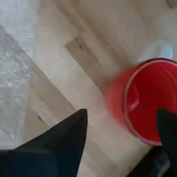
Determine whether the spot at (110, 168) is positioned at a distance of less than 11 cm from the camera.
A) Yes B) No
B
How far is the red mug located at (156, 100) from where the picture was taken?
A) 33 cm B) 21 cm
B
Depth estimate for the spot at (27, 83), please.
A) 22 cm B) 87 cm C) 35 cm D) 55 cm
A
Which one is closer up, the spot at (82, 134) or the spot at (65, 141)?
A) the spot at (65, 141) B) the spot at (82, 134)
A
